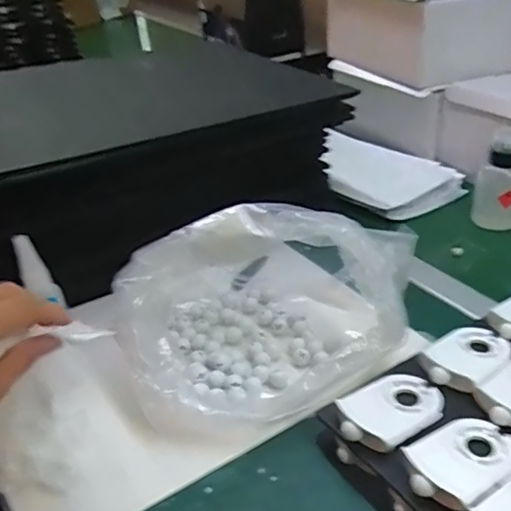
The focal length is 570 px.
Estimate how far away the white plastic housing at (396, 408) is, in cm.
44.1
